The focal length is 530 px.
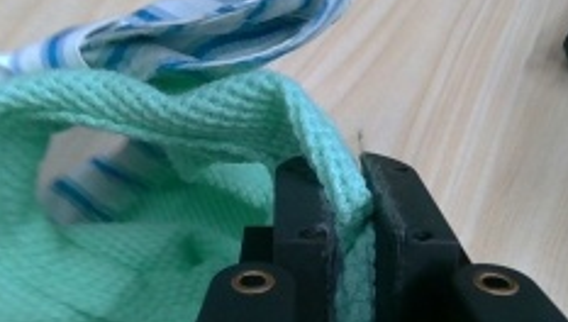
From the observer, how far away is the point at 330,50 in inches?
8.55

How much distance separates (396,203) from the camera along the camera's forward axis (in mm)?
86

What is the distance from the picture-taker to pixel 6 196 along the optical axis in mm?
127

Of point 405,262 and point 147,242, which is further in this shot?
point 147,242

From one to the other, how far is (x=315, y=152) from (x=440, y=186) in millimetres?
107

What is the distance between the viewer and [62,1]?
0.21 metres

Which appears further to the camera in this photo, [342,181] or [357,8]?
[357,8]

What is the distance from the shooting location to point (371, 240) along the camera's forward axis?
0.298ft

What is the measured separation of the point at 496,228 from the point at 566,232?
1.09 inches

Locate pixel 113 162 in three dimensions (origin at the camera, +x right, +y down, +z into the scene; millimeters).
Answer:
(-56, 0, 176)

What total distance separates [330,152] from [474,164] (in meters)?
0.12

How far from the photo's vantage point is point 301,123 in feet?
0.33

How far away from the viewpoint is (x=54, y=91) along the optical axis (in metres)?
0.10

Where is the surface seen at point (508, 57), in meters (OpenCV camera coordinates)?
(0.099, -0.045, 0.230)

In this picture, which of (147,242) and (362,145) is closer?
(147,242)

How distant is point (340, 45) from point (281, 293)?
6.53 inches

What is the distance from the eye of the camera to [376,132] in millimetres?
199

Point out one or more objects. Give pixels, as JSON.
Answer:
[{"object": "blue-striped white cloth", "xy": [198, 30]}]
